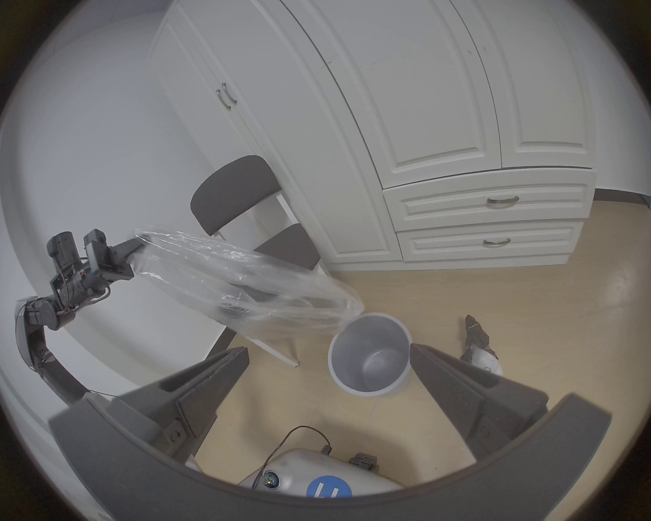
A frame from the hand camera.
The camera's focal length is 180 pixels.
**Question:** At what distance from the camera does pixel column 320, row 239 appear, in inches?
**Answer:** 36.0 inches

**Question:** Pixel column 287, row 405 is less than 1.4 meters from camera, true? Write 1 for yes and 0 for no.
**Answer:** 1

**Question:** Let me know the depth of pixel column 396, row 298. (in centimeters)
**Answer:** 75.5 centimeters

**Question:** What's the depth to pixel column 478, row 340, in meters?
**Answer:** 0.395 meters

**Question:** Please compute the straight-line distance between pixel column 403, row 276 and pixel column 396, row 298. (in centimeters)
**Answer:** 12.9 centimeters

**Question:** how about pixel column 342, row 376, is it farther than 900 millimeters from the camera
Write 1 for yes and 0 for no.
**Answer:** 0

